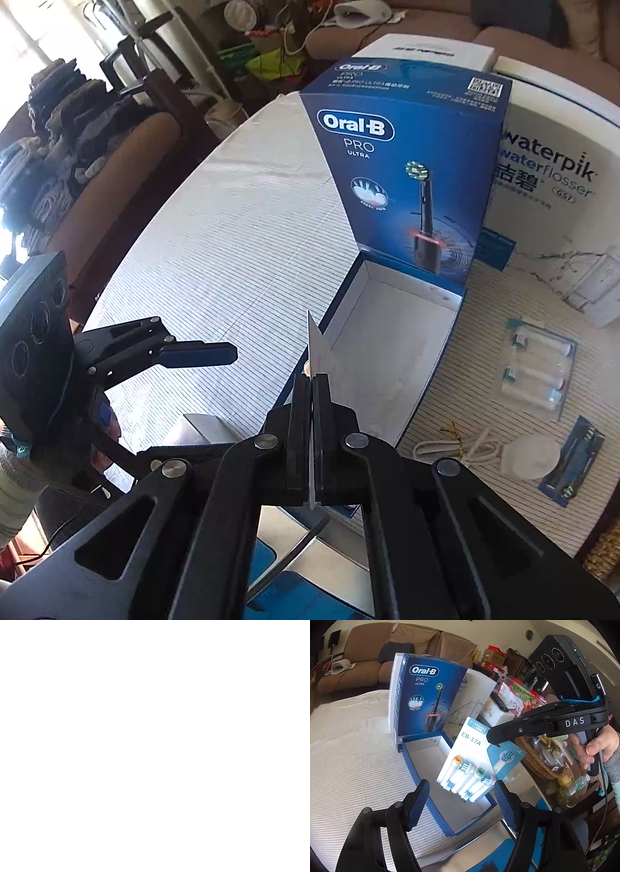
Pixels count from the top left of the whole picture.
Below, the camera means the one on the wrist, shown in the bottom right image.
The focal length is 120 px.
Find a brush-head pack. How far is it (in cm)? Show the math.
Position in the image: (474, 761)
Edge pixels: (451, 749), (502, 779)
Apparent size = √((502 - 451)² + (779 - 749)²) = 59 px
Real size ≈ 8.8 cm
Distance = focal length × real size / apparent size = 120 × 8.8 / 59 = 17.9 cm
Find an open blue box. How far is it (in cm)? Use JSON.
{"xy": [426, 759], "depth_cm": 27.5}
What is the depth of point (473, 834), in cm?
20.3
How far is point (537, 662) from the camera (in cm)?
9.1
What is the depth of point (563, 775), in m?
0.39
